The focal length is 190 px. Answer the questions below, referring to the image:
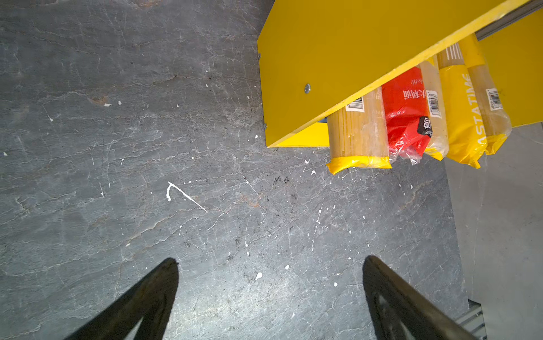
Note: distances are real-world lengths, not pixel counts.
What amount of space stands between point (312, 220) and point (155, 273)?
31.9 centimetres

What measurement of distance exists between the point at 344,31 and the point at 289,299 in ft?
1.191

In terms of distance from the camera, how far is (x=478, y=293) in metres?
0.560

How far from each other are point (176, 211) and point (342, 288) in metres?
0.332

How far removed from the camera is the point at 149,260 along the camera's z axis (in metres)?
0.252

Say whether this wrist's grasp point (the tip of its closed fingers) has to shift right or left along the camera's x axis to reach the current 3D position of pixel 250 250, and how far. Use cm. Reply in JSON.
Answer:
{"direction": "left", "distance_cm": 3.3}

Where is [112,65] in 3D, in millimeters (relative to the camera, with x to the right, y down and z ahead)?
(-224, -126, 269)

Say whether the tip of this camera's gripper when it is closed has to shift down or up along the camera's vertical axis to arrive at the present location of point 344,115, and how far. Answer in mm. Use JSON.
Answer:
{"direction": "up", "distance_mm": 96}

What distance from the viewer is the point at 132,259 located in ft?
0.806

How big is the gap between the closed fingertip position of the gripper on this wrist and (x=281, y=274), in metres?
0.264

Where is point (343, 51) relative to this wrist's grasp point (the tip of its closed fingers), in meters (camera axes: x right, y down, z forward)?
(0.067, -0.145, 0.081)

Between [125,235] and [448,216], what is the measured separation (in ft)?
2.524

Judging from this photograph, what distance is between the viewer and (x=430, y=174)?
548 millimetres

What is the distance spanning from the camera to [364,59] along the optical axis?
0.155 meters

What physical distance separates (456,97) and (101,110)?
1.741ft

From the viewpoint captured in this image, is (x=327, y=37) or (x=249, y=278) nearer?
(x=327, y=37)

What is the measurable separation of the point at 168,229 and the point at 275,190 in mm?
174

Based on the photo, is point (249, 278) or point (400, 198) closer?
point (249, 278)

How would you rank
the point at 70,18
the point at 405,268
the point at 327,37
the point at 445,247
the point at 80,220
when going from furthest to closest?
the point at 445,247 → the point at 405,268 → the point at 70,18 → the point at 80,220 → the point at 327,37

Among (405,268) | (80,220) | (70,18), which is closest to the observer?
(80,220)

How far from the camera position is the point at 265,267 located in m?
0.314

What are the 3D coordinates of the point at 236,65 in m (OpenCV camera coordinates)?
(-0.063, -0.163, 0.348)

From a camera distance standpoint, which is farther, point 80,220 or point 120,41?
point 120,41

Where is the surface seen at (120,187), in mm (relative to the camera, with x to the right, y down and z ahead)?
(-200, 32, 251)

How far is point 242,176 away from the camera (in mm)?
321

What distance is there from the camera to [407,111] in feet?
0.754

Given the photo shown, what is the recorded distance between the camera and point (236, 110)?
1.097 ft
